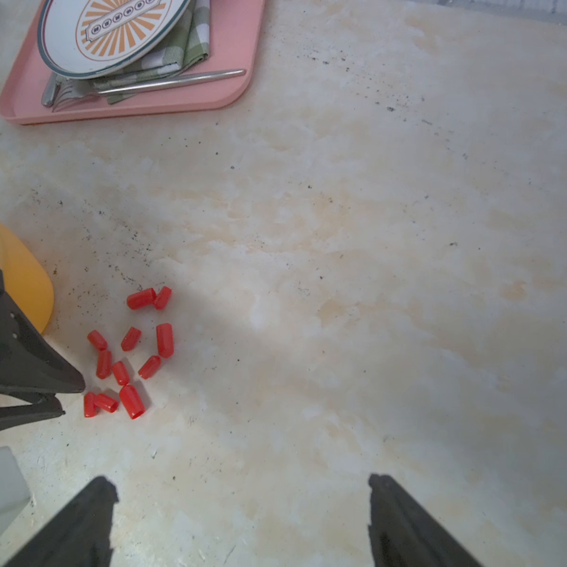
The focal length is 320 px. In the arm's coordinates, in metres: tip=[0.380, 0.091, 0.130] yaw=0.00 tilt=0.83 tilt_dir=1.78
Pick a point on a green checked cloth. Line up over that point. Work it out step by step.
Green checked cloth: pixel (197, 37)
Spot straight below the gripper: (287, 448)
Gap right in the image ≈ -0.074 m
Gap up in the image ≈ 0.354 m
Image right, in the arm's axes = (cos(yaw), sin(yaw)) = (cos(0.00), sin(0.00)) = (1.000, 0.000)
Image up, in the arm's axes = (-sin(yaw), cos(yaw)) = (0.000, 1.000)
Move = gap right · image right + gap up · image up = -0.074 · (1.000, 0.000) + 0.354 · (0.000, 1.000) = (-0.074, 0.354) m
Target = tip + move = (0.380, 0.091) + (-0.074, 0.354) = (0.306, 0.445) m
Length of the move = √((-0.074)² + 0.354²) = 0.362 m
Lined up to begin with (within 0.02 m)? 0.362 ≥ 0.02, so no
